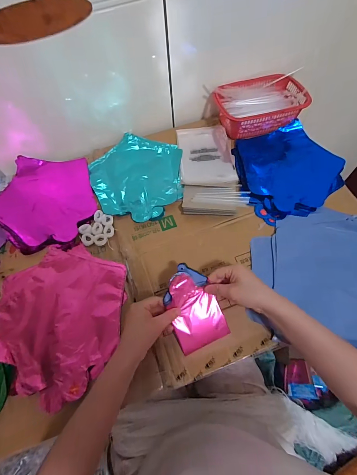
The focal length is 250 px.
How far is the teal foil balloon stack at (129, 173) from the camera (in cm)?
59.8
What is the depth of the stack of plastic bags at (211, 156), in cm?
61.8
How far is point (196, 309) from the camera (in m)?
0.427
